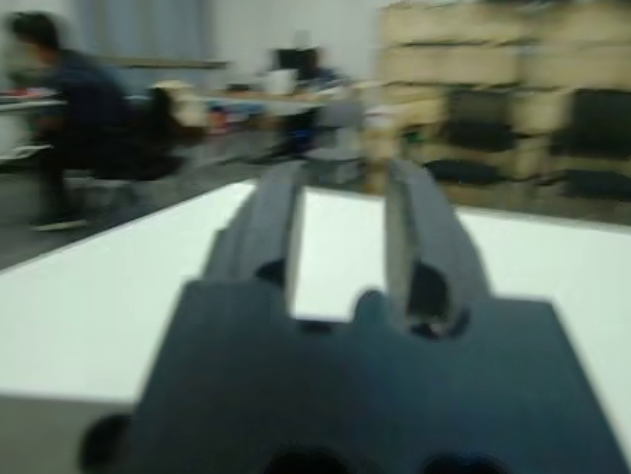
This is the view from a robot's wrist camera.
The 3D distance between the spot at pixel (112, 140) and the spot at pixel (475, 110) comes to 1.88 metres.
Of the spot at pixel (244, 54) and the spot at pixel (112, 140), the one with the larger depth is the spot at pixel (244, 54).
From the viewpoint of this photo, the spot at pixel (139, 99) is 2.19 metres away.
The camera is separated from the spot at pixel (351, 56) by 4.27 metres.
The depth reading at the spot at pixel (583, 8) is 2.16 metres.
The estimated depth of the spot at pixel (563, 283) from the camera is 0.47 metres.
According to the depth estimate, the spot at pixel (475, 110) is 2.29 metres from the camera.
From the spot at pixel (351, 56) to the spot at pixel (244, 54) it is 1.33 metres.
